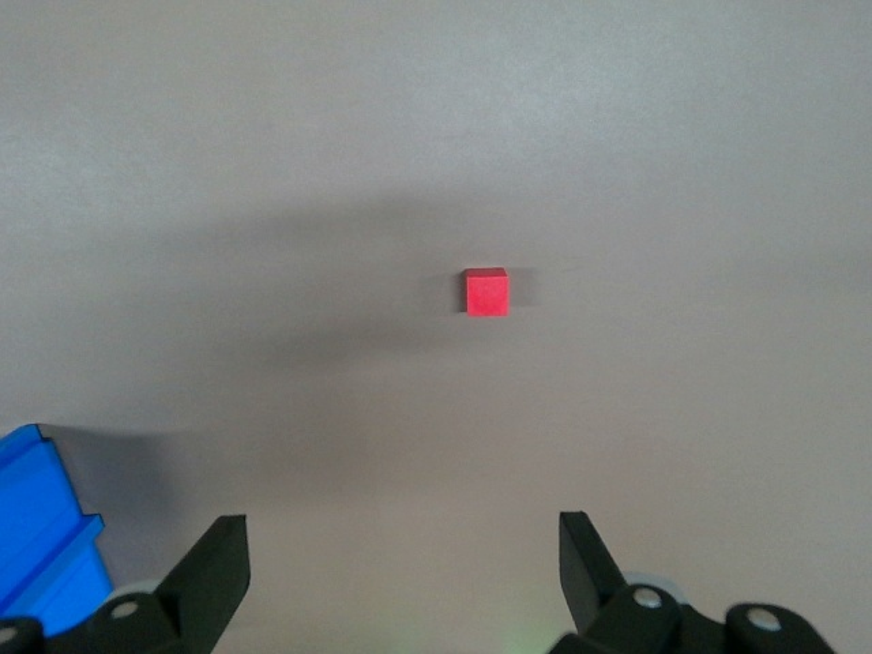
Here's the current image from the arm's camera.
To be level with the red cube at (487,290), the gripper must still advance 12 inches.
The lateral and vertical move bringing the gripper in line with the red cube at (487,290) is 2 inches to the right and 2 inches up.
